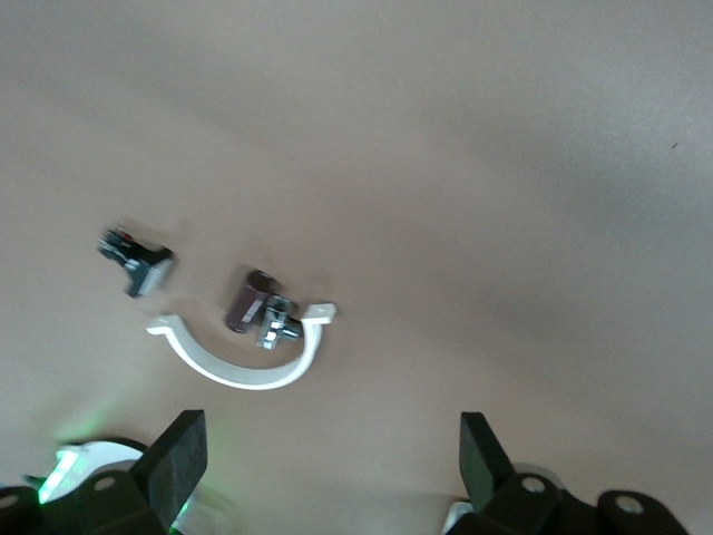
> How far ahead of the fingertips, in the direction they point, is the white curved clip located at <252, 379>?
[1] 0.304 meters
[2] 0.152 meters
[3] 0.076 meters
[1]
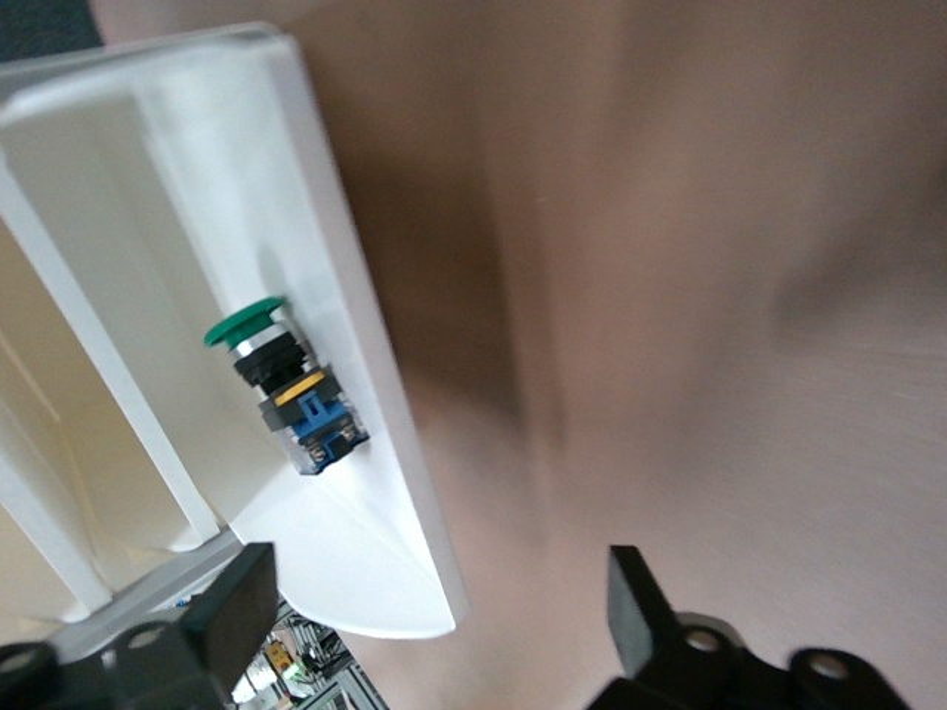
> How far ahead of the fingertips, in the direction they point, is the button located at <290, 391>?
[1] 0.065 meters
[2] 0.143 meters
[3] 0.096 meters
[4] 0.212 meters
[3]
